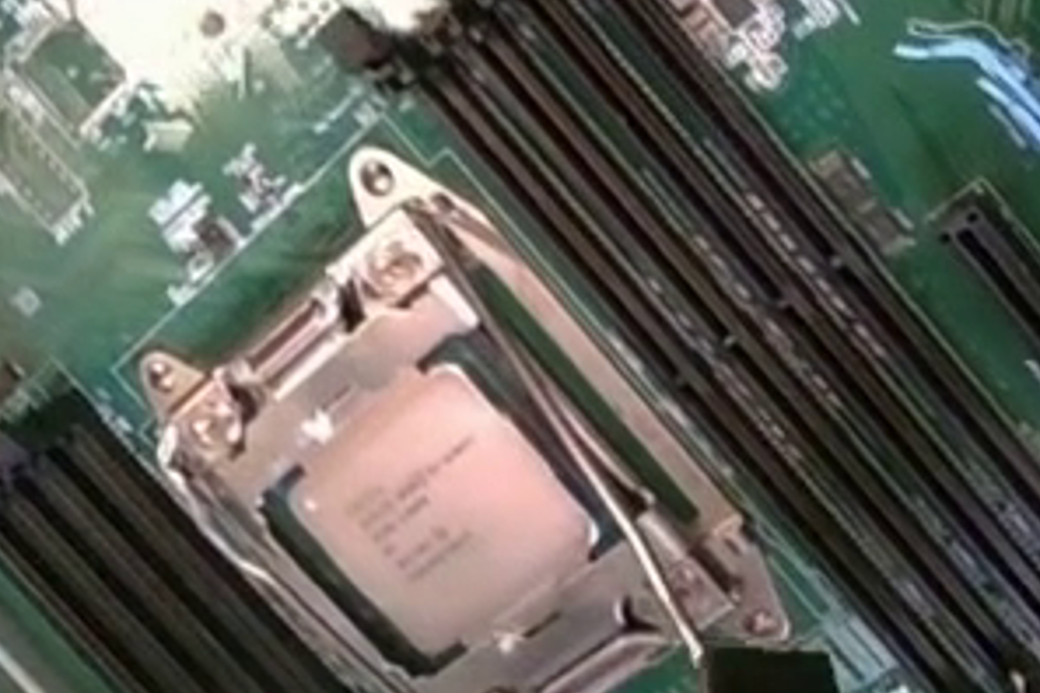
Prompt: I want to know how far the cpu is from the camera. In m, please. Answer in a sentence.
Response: It's about 0.225 meters away.

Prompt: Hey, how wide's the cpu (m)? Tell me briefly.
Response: 0.045 meters wide.

